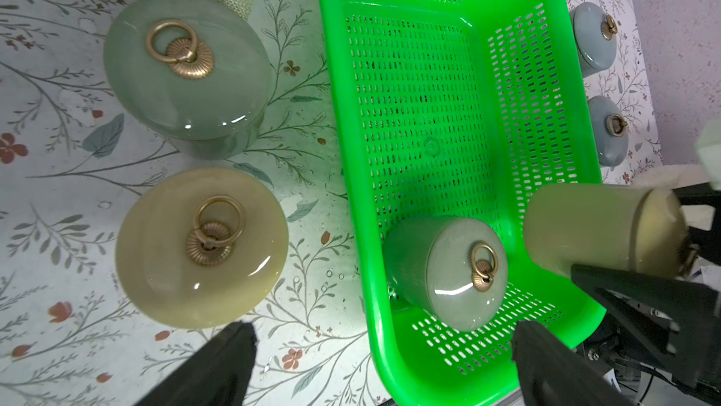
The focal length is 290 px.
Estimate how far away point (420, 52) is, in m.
0.323
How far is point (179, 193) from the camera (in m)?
0.144
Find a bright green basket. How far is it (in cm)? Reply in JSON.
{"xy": [464, 125], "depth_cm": 33.9}
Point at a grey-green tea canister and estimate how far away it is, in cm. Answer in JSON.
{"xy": [198, 93], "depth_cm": 15.1}
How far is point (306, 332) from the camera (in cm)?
24.6
